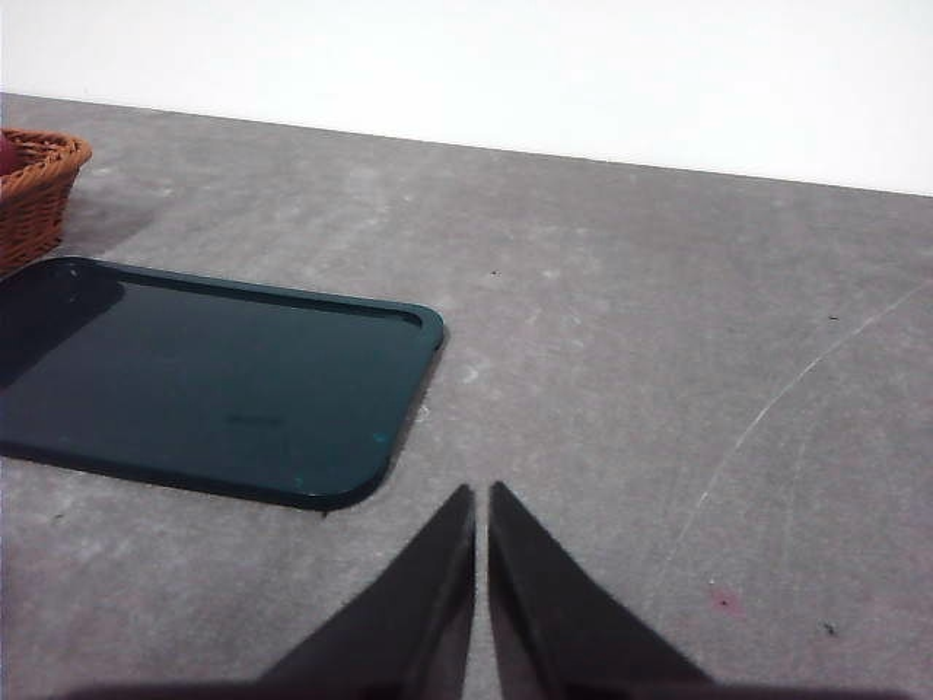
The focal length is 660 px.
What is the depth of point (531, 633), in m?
0.076
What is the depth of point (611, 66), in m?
0.649
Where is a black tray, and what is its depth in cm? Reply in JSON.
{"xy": [257, 393], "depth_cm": 32.8}
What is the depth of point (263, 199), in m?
0.554
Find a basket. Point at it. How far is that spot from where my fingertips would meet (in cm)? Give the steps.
Where the fingertips would meet: at (483, 505), depth ≈ 12.3 cm
Basket: at (34, 193), depth ≈ 41.0 cm
Forward = object depth - fingertip depth = 41.0 - 12.3 = 28.7 cm
Right of the fingertips ≈ -27.7 cm
Down from the fingertips ≈ -12.6 cm
Total distance = √(forward² + right² + down²) = √(28.7² + (-27.7)² + (-12.6)²) = 41.8 cm
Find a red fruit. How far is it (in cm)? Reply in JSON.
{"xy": [10, 161], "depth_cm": 42.3}
